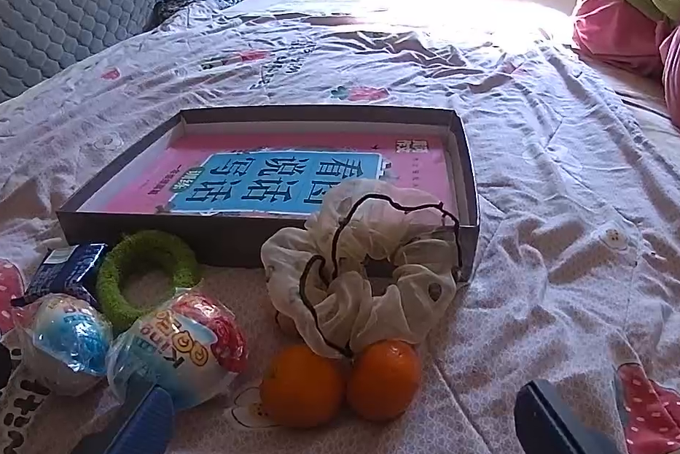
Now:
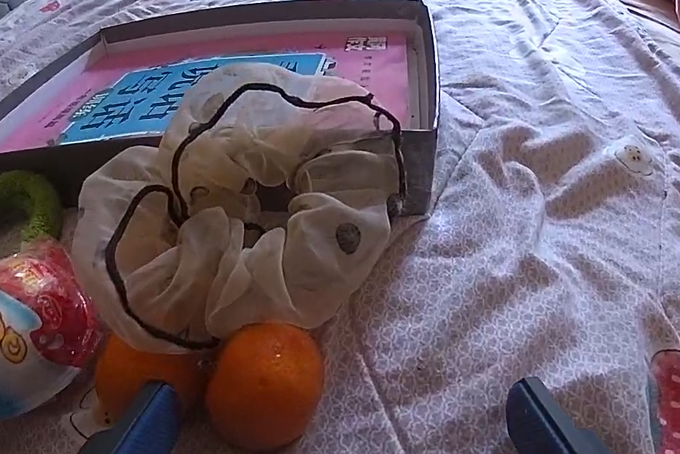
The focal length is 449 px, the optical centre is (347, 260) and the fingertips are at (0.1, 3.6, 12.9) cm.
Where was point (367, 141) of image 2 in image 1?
[439, 233]
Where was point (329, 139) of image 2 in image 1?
[417, 230]
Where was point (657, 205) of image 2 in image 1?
[629, 272]
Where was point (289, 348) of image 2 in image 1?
[404, 356]
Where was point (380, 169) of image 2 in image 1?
[447, 251]
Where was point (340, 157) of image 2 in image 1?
[425, 243]
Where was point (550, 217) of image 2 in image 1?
[551, 283]
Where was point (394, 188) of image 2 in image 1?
[455, 263]
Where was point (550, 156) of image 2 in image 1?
[552, 240]
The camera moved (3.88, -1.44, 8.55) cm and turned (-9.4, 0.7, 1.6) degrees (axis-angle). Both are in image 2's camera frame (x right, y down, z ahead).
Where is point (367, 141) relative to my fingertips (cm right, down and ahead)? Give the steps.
In image 1: (439, 233)
Lens distortion: small
Corrected for the turn = (439, 233) rotated by (9.4, -0.7, -1.6) degrees = (434, 155)
Parallax in x = 434 − 367 = 67 px
Pixels from centre = 434 − 347 = 87 px
Depth = (focal length × move right − pixels from centre × move ahead) / parallax = (449 × 3.88 − 87 × 8.55) / 67 = (1742.12 − 743.85) / 67 = 998.27 / 67 = 14.9 cm
Right of the camera = (x − centre x) × depth / focal length = (367 − 347) × 14.9 / 449 = 0.7 cm
Down from the camera = (y − centre y) × depth / focal length = (141 − 260) × 14.9 / 449 = -3.9 cm
From the fingertips = (right, down, depth) − fingertips = (0.7, -3.9, 14.9) − (0.1, 3.6, 12.9) = (0.6, -7.5, 2.0) cm
Would the fingertips close on that exact spot? no
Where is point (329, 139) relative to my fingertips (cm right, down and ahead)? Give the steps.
In image 1: (417, 230)
Lens distortion: small
Corrected for the turn = (417, 230) rotated by (9.4, -0.7, -1.6) degrees = (411, 153)
Parallax in x = 411 − 329 = 82 px
Pixels from centre = 411 − 347 = 64 px
Depth = (focal length × move right − pixels from centre × move ahead) / parallax = (449 × 3.88 − 64 × 8.55) / 82 = (1742.12 − 547.2) / 82 = 1194.92 / 82 = 14.6 cm
Right of the camera = (x − centre x) × depth / focal length = (329 − 347) × 14.6 / 449 = -0.6 cm
Down from the camera = (y − centre y) × depth / focal length = (139 − 260) × 14.6 / 449 = -3.9 cm
From the fingertips = (right, down, depth) − fingertips = (-0.6, -3.9, 14.6) − (0.1, 3.6, 12.9) = (-0.7, -7.5, 1.7) cm
Would the fingertips close on that exact spot? no
